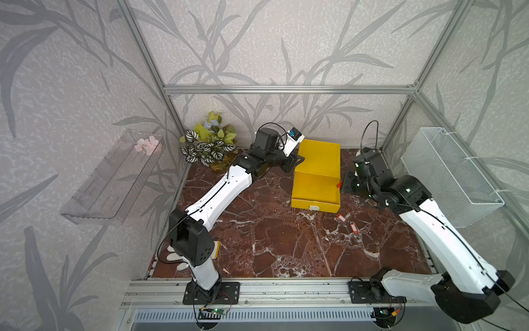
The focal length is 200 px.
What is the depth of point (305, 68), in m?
0.91
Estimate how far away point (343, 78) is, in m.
0.95
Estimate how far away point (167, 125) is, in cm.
103.4
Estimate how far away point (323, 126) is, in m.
1.16
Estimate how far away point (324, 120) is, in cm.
113.0
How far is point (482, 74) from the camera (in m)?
0.68
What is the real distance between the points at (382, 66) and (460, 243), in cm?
79.0
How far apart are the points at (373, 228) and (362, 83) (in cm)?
67.7
